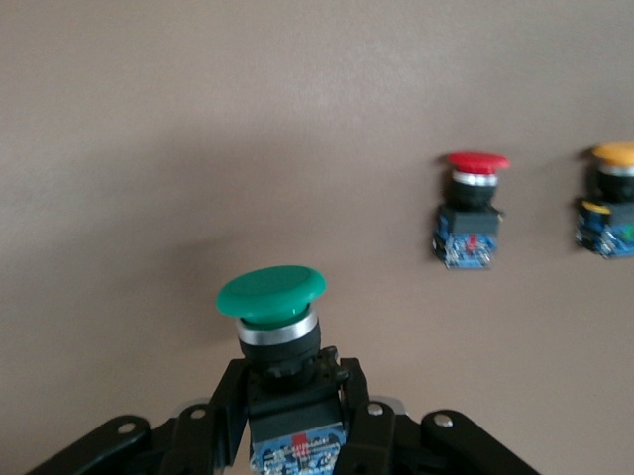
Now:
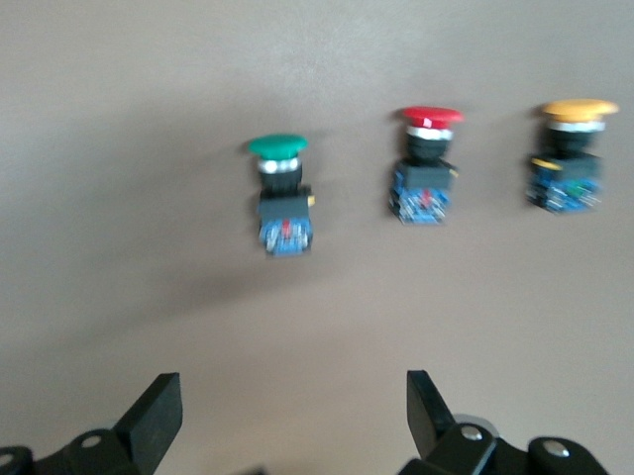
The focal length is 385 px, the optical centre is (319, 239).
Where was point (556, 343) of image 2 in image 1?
[612, 394]
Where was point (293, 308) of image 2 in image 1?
hidden
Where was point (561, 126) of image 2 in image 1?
[610, 170]
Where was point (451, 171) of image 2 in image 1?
[497, 217]
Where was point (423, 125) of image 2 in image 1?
[469, 171]
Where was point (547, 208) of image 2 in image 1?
[597, 252]
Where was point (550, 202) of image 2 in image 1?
[602, 246]
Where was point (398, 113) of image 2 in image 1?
[442, 158]
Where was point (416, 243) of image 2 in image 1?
[460, 287]
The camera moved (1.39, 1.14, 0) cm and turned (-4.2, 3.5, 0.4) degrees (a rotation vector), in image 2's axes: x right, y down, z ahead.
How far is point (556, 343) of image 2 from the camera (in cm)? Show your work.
Match in image 1: (612, 394)
Lens distortion: small
With the camera's turn undone = (612, 394) rotated by (4.2, -3.5, -0.4) degrees = (571, 355)
Shift in x = 571 - 556 = 15 px
Pixels from centre = 571 - 319 = 252 px
Depth = (focal length * move right - pixels from centre * move ahead) / shift = (385 * 1.39 - 252 * 0) / 15 = (535.15 - 0) / 15 = 535.15 / 15 = 35.7 cm
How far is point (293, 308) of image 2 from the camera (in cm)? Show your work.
Match in image 1: hidden, so can't triangulate
Depth: about 31.0 cm
